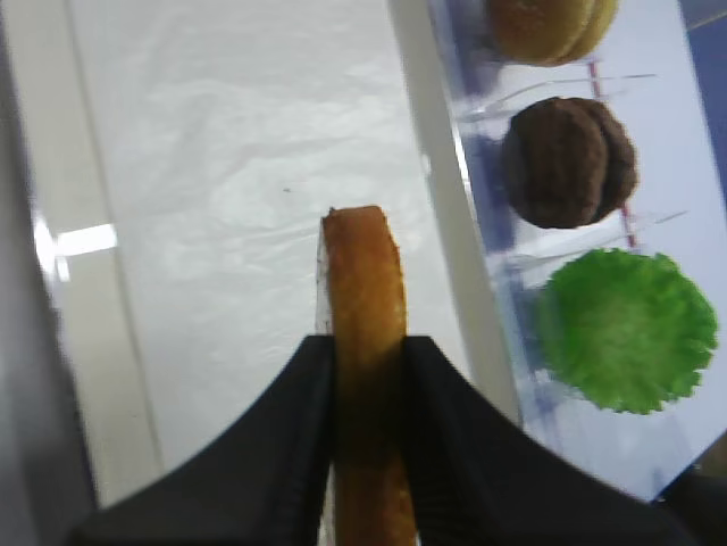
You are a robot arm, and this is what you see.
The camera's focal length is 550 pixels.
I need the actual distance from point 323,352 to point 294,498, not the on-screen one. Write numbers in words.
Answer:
four centimetres
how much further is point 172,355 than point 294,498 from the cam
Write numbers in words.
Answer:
twenty-one centimetres
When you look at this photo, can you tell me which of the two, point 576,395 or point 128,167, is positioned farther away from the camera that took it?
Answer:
point 576,395
